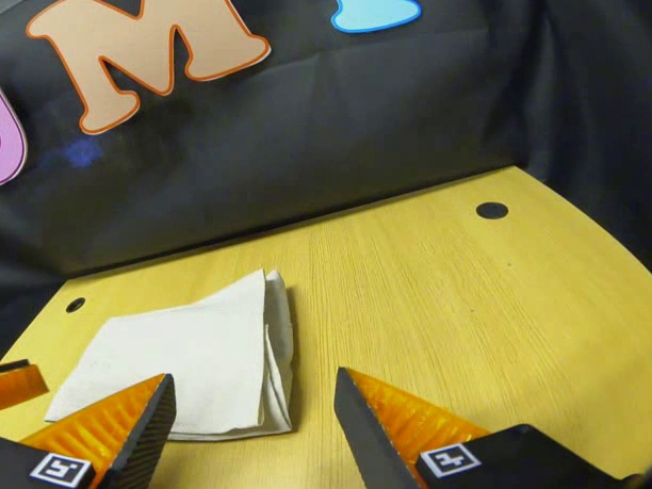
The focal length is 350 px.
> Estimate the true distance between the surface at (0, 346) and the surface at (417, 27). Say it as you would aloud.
one hundred thirty-three centimetres
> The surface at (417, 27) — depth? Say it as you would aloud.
forty-seven centimetres
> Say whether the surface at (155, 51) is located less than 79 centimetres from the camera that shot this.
yes
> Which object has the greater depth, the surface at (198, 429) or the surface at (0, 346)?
the surface at (0, 346)
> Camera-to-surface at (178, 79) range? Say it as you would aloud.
forty-six centimetres
